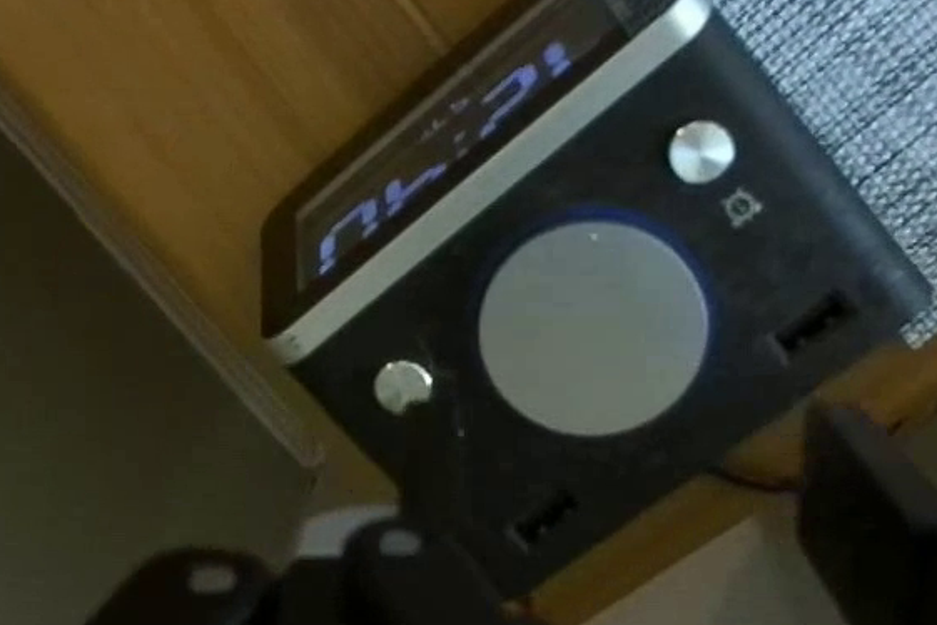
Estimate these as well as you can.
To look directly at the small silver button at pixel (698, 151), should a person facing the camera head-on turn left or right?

Left

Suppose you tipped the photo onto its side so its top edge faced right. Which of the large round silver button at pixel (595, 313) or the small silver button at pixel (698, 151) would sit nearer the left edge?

The large round silver button

